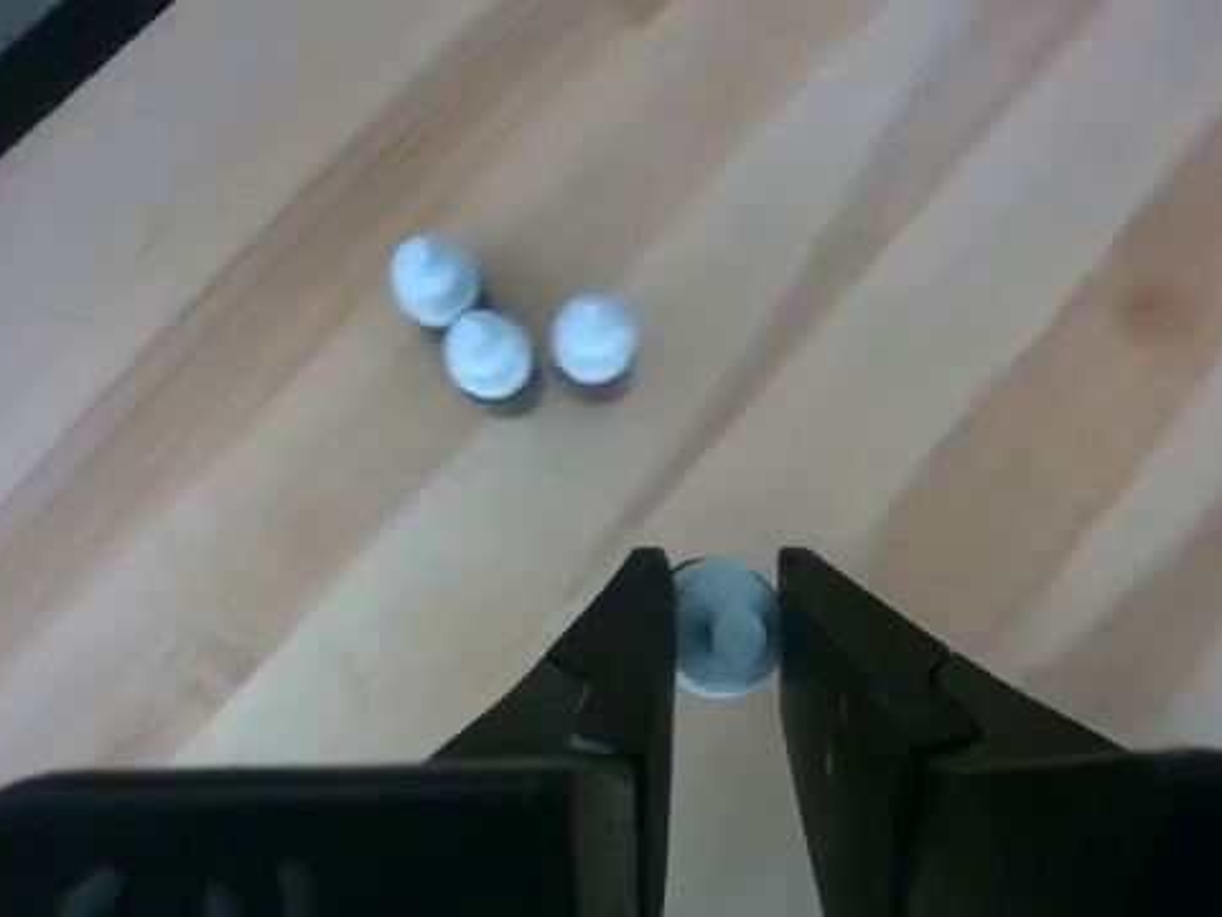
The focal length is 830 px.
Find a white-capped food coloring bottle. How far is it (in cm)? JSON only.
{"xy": [721, 627], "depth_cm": 10.2}
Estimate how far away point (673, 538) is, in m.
0.207
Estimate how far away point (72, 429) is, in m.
0.204
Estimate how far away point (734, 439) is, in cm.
21.1
